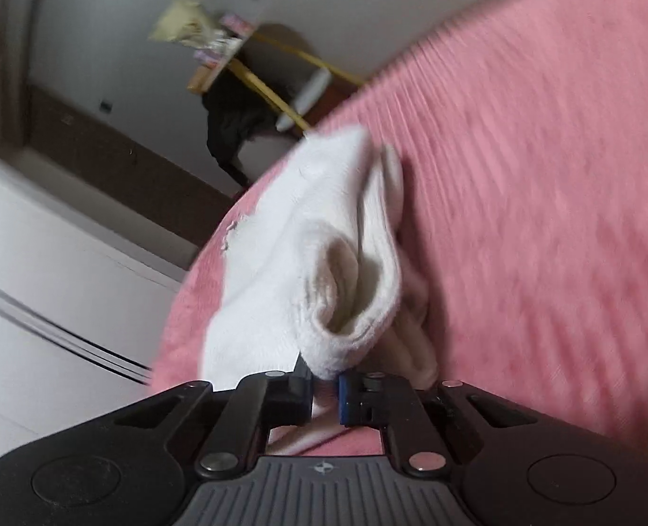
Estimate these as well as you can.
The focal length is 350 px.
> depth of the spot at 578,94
143 mm
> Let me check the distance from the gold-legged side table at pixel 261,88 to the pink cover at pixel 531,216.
1418 mm
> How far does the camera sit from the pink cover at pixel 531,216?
147 mm
